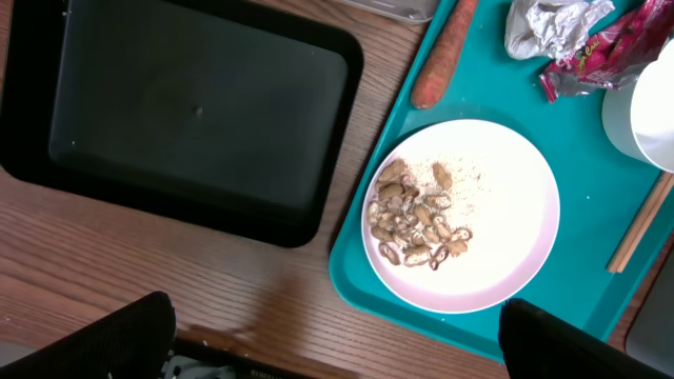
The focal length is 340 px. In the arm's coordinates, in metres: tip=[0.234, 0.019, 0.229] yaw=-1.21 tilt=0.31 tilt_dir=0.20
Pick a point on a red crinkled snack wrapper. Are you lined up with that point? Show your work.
Red crinkled snack wrapper: at (607, 64)
Going straight down, the gripper lands at: (324, 190)
Offset right in the image ~ 0.241 m
Offset up in the image ~ 0.113 m
Image right, in the arm's axes = (cos(yaw), sin(yaw)) = (cos(-1.21), sin(-1.21)) = (0.353, -0.936)
Image up, in the arm's axes = (-sin(yaw), cos(yaw)) = (0.936, 0.353)
Move = offset right * image right + offset up * image up = 0.241 * (0.353, -0.936) + 0.113 * (0.936, 0.353) = (0.191, -0.186) m
New position = tip + move = (0.234, 0.019) + (0.191, -0.186) = (0.425, -0.167) m
Distance to move = sqrt(0.191**2 + (-0.186)**2) = 0.267 m
Lined up (within 0.02 m)? 0.267 >= 0.02, so no
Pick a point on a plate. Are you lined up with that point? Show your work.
Plate: at (503, 194)
Going straight down, the gripper lands at: (324, 190)
Offset right in the image ~ 0.173 m
Offset up in the image ~ -0.003 m
Image right, in the arm's axes = (cos(yaw), sin(yaw)) = (cos(-1.21), sin(-1.21)) = (0.353, -0.936)
Image up, in the arm's axes = (-sin(yaw), cos(yaw)) = (0.936, 0.353)
Move = offset right * image right + offset up * image up = 0.173 * (0.353, -0.936) + (-0.003) * (0.936, 0.353) = (0.058, -0.163) m
New position = tip + move = (0.234, 0.019) + (0.058, -0.163) = (0.292, -0.144) m
Distance to move = sqrt(0.058**2 + (-0.163)**2) = 0.173 m
Lined up (within 0.02 m)? 0.173 >= 0.02, so no
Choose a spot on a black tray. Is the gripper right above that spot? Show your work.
Black tray: at (179, 98)
Going straight down, the gripper lands at: (324, 190)
Offset right in the image ~ -0.131 m
Offset up in the image ~ 0.080 m
Image right, in the arm's axes = (cos(yaw), sin(yaw)) = (cos(-1.21), sin(-1.21)) = (0.353, -0.936)
Image up, in the arm's axes = (-sin(yaw), cos(yaw)) = (0.936, 0.353)
Move = offset right * image right + offset up * image up = -0.131 * (0.353, -0.936) + 0.080 * (0.936, 0.353) = (0.029, 0.151) m
New position = tip + move = (0.234, 0.019) + (0.029, 0.151) = (0.263, 0.170) m
Distance to move = sqrt(0.029**2 + 0.151**2) = 0.154 m
Lined up (within 0.02 m)? 0.154 >= 0.02, so no
